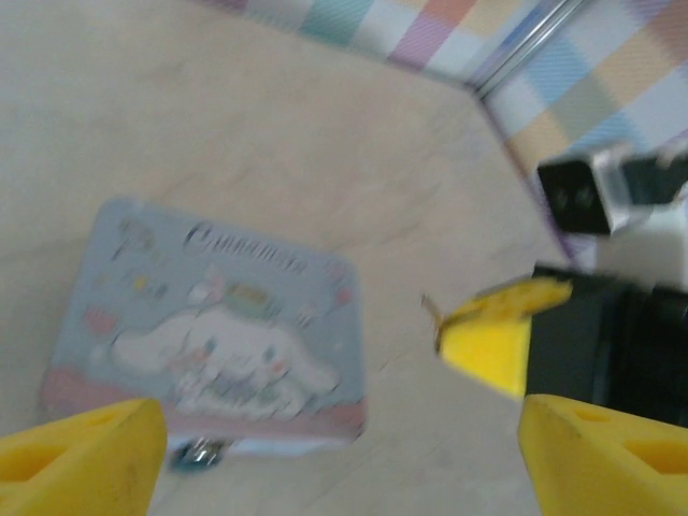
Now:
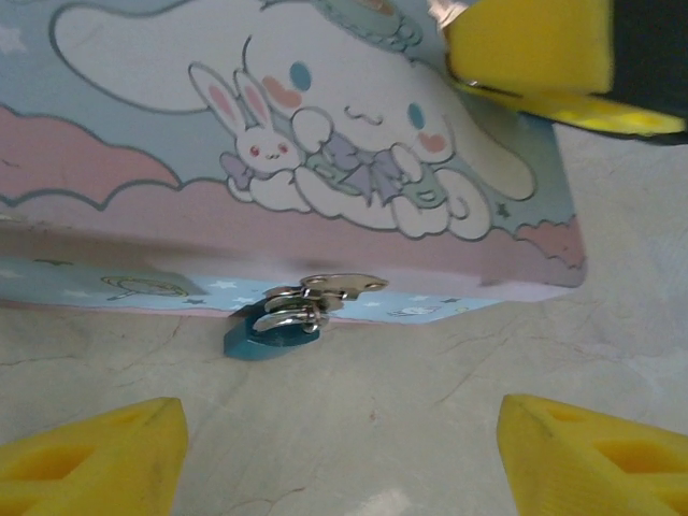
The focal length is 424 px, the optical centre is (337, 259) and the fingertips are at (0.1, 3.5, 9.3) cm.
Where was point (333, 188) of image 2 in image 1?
[218, 398]
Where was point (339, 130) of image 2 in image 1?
[226, 368]
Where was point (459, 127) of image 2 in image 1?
[296, 352]
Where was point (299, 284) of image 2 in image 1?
[203, 437]
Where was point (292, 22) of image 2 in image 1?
[210, 319]
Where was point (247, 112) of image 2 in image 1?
[184, 366]
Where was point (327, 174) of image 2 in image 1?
[217, 391]
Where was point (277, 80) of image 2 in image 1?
[200, 348]
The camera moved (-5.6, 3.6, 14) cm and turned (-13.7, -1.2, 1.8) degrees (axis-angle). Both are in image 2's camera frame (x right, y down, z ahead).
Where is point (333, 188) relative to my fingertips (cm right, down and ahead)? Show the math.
Match in image 1: (218, 398)
Lens distortion: small
With the camera's turn undone = (218, 398) rotated by (13.7, 1.2, -1.8) degrees = (236, 295)
Parallax in y = 295 - 188 = 107 px
Pixels from centre = 295 - 259 = 36 px
Depth = (focal length · move down - pixels from centre · move ahead) / parallax = (424 · 3.6 - 36 · 14) / 107 = (1526.4 - 504) / 107 = 1022.4 / 107 = 9.6 cm
Right of the camera = (x - centre x) · depth / focal length = (333 - 337) · 9.6 / 424 = -0.1 cm
Down from the camera = (y - centre y) · depth / focal length = (188 - 259) · 9.6 / 424 = -1.6 cm
From the fingertips = (right, down, depth) - fingertips = (-0.1, -1.6, 9.6) - (0.1, 3.5, 9.3) = (-0.2, -5.1, 0.3) cm
Is that point where the fingertips would close? no
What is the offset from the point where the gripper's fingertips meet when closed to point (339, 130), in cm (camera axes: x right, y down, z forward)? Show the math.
Match in image 1: (226, 368)
Lens distortion: small
With the camera's turn undone = (226, 368) rotated by (13.7, 1.2, -1.8) degrees = (241, 267)
Parallax in y = 267 - 130 = 137 px
Pixels from centre = 267 - 259 = 8 px
Depth = (focal length · move down - pixels from centre · move ahead) / parallax = (424 · 3.6 - 8 · 14) / 137 = (1526.4 - 112) / 137 = 1414.4 / 137 = 10.3 cm
Right of the camera = (x - centre x) · depth / focal length = (339 - 337) · 10.3 / 424 = 0.0 cm
Down from the camera = (y - centre y) · depth / focal length = (130 - 259) · 10.3 / 424 = -3.1 cm
From the fingertips = (right, down, depth) - fingertips = (0.0, -3.1, 10.3) - (0.1, 3.5, 9.3) = (-0.1, -6.6, 1.0) cm
Is that point where the fingertips would close? no
